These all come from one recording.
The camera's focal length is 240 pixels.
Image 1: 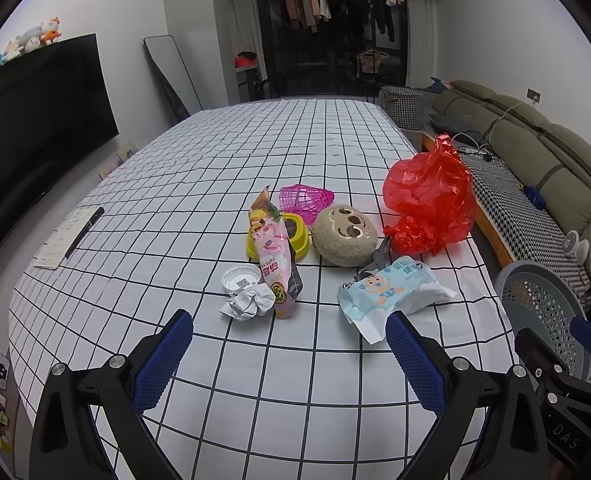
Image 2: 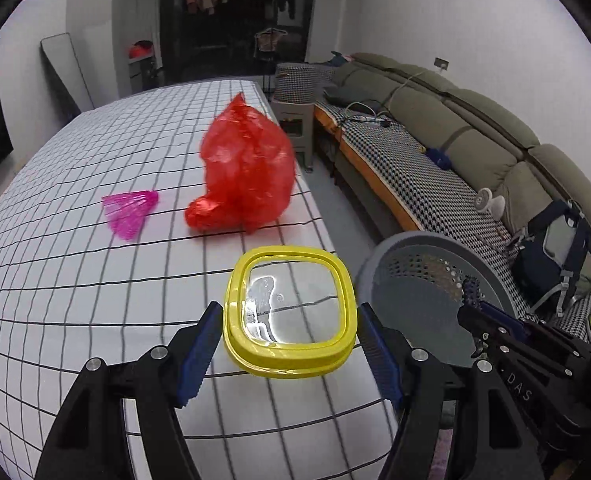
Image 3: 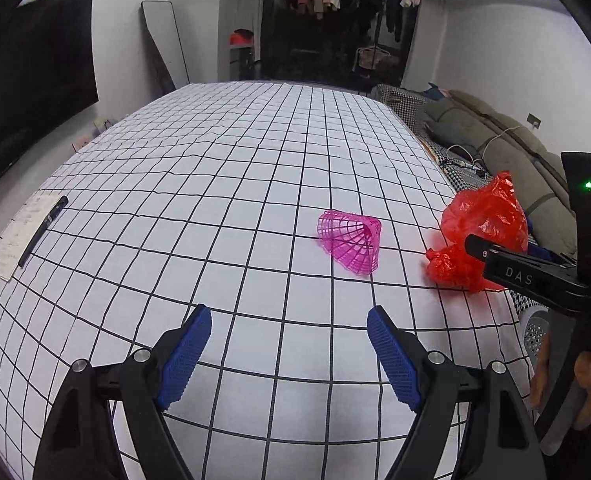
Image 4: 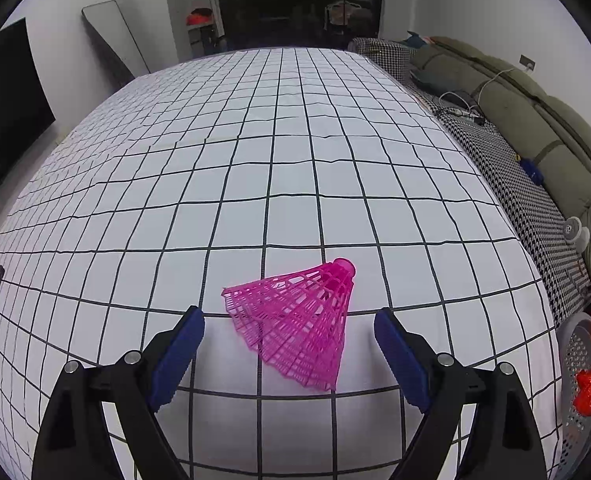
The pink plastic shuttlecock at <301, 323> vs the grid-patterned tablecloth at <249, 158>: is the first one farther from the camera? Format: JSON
{"estimate": false}
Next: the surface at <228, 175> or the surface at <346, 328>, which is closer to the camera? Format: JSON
{"estimate": "surface at <346, 328>"}
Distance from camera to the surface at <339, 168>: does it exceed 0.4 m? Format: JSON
{"estimate": false}
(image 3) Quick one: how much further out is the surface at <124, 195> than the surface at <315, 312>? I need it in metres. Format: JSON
{"estimate_m": 0.079}
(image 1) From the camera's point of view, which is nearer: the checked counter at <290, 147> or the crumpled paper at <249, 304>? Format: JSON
{"estimate": "crumpled paper"}
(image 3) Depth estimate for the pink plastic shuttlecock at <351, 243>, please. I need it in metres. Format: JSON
{"estimate_m": 0.245}
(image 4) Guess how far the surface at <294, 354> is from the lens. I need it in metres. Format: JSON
{"estimate_m": 0.119}
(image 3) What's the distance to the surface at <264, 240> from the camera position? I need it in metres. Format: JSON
{"estimate_m": 0.237}
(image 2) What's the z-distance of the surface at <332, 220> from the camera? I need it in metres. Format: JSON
{"estimate_m": 1.364}
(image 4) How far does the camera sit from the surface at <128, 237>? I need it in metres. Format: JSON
{"estimate_m": 0.168}
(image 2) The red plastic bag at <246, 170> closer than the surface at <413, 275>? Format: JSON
{"estimate": true}
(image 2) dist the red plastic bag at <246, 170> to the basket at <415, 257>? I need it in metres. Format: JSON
{"estimate_m": 0.275}
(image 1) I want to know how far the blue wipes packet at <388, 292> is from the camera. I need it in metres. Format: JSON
{"estimate_m": 0.179}
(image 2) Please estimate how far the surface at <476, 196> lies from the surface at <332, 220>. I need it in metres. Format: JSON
{"estimate_m": 0.808}
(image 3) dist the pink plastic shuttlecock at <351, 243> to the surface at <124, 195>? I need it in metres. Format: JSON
{"estimate_m": 0.301}
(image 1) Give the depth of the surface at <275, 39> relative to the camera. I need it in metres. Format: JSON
{"estimate_m": 2.618}
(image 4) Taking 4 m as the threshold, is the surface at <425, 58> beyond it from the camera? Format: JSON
{"estimate": false}
